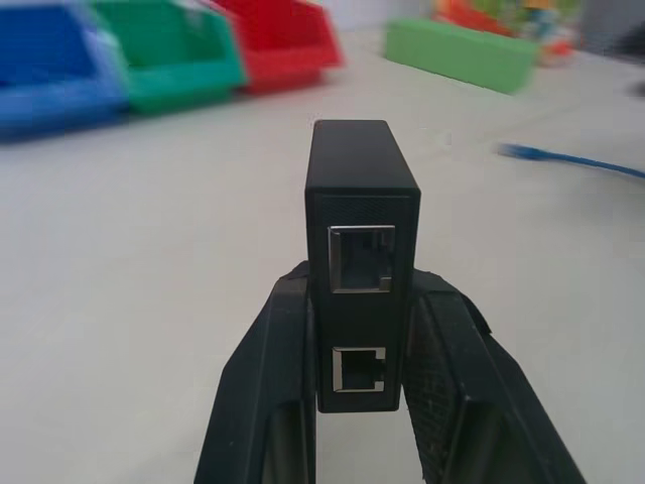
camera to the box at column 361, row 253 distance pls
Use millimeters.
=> Maybe 73 millimeters.
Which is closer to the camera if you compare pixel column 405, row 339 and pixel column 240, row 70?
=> That's pixel column 405, row 339.
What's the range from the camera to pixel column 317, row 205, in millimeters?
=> It's roughly 69 millimeters from the lens.
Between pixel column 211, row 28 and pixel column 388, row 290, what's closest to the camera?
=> Pixel column 388, row 290, it seems.
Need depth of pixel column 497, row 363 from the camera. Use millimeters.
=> The depth is 62 millimeters.
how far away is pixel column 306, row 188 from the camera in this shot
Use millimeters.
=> Roughly 69 millimeters.
